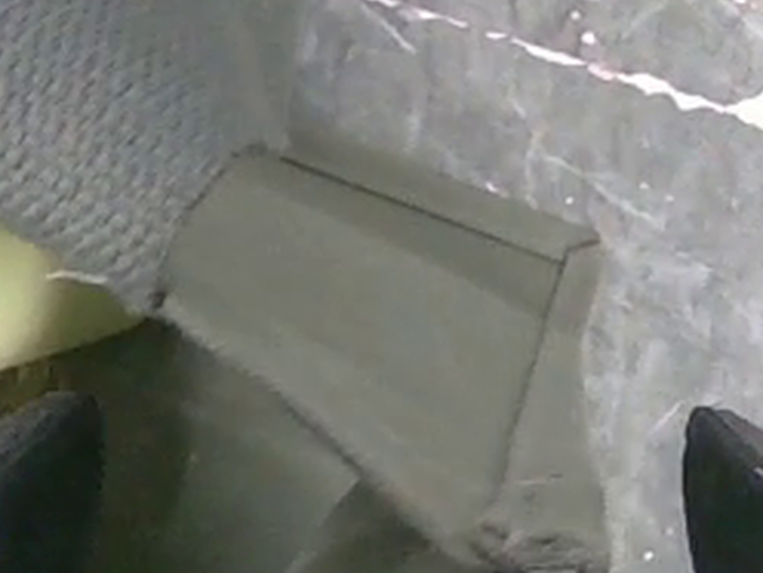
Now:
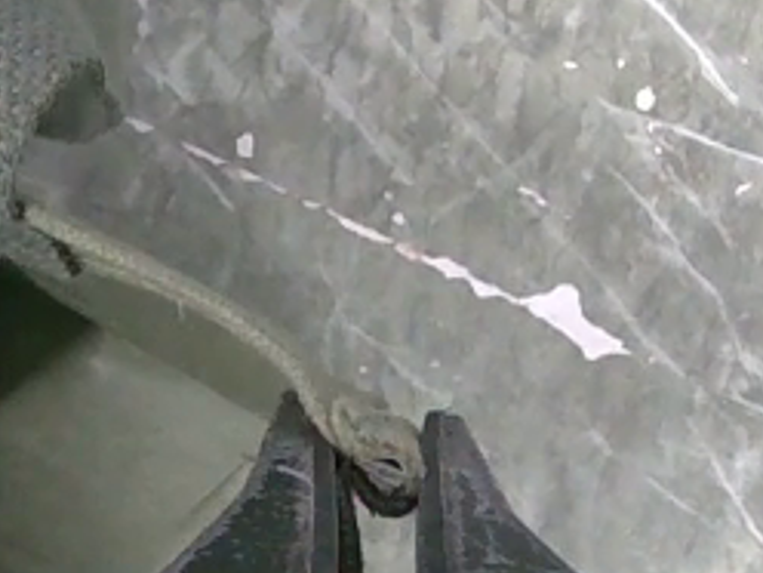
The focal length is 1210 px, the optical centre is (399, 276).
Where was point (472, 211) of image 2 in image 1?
[666, 19]
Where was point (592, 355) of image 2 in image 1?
out of view
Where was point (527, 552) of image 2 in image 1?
on the gripper
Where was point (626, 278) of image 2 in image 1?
out of view
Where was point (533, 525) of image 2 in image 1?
out of view
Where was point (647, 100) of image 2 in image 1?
out of view
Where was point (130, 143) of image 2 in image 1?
out of view
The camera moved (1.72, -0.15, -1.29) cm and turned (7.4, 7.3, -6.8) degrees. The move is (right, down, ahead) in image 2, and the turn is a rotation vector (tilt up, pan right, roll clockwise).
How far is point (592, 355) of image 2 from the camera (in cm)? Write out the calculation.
Match in image 1: out of view, so can't triangulate
Estimated depth ≈ 42.1 cm
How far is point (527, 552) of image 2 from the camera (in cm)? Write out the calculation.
Match in image 1: it moves with the camera, so can't triangulate
Estimated depth ≈ 9.6 cm
